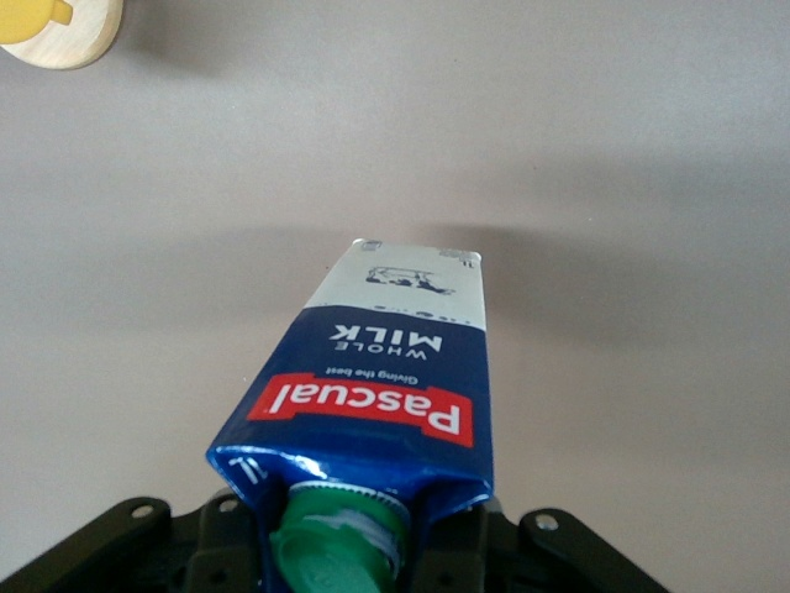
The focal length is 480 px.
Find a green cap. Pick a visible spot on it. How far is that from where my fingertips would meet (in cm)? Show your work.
Where the fingertips would meet: pixel (368, 482), depth ≈ 16.4 cm
Green cap: pixel (338, 542), depth ≈ 9.7 cm
Forward = object depth - fingertip depth = 9.7 - 16.4 = -6.7 cm
Right of the fingertips ≈ -0.2 cm
Down from the fingertips ≈ -1.3 cm
Distance = √(forward² + right² + down²) = √((-6.7)² + (-0.2)² + (-1.3)²) = 6.8 cm
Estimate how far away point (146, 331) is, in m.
0.49
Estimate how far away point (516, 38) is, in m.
0.38
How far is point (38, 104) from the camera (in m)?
0.42
